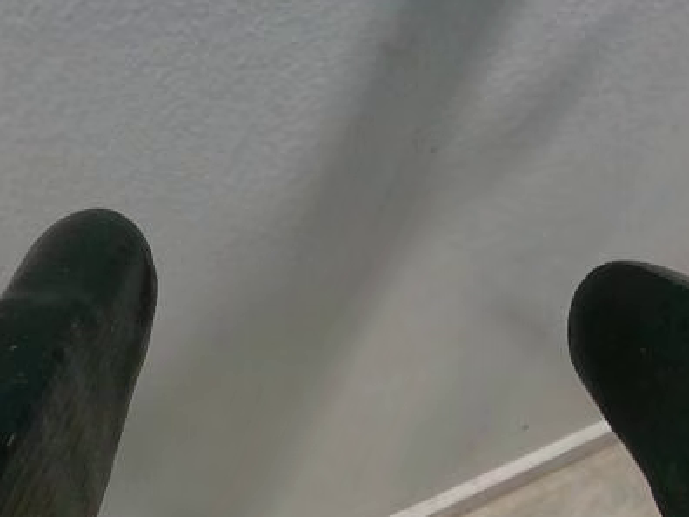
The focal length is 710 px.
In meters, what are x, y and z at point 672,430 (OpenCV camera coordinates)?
(0.038, 0.020, 0.083)

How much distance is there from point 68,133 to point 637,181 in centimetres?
27.0

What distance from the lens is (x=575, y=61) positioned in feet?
0.846

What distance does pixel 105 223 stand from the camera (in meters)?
0.096

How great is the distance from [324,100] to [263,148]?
2.5 centimetres

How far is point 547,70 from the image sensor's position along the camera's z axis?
25.6cm

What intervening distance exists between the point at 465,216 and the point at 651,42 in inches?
3.89

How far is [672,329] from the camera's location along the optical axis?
83 mm

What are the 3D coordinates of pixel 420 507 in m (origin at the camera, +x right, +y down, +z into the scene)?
(0.076, 0.253, 0.726)

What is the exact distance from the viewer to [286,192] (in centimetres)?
24.6

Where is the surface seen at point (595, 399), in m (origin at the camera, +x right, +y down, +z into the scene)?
(0.036, 0.020, 0.103)

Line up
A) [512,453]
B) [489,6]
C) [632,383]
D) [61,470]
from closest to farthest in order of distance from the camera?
[61,470], [632,383], [489,6], [512,453]

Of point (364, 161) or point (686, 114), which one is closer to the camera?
point (364, 161)

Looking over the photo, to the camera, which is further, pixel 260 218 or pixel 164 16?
pixel 260 218

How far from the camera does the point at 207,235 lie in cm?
24.5

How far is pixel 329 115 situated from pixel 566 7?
88mm

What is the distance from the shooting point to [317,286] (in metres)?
0.298

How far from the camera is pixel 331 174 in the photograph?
0.249 m

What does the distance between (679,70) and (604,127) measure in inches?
1.43

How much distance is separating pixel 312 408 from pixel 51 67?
0.855 ft

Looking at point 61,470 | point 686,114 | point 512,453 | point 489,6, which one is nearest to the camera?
point 61,470

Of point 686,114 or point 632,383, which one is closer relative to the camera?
point 632,383

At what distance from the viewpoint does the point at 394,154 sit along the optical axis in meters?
0.256
